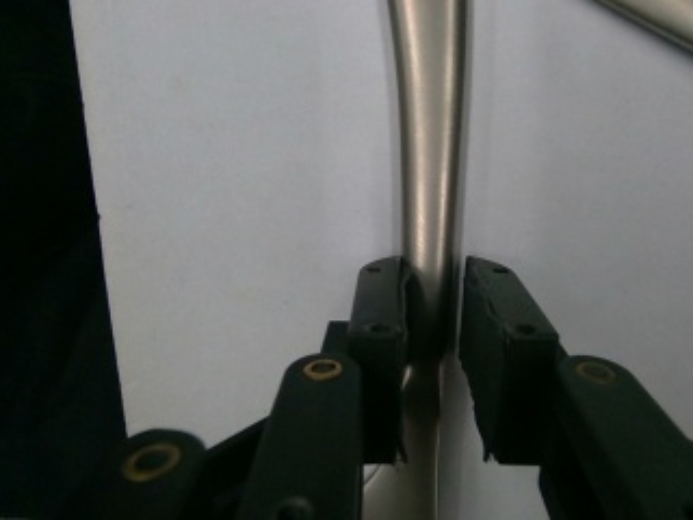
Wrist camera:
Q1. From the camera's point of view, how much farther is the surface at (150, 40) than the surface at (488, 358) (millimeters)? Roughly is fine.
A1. 30 millimeters.

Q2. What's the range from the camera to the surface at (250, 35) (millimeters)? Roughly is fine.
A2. 102 millimeters.

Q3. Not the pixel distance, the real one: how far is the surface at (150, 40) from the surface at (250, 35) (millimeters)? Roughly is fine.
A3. 22 millimeters.

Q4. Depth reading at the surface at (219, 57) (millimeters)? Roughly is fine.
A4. 103 millimeters.

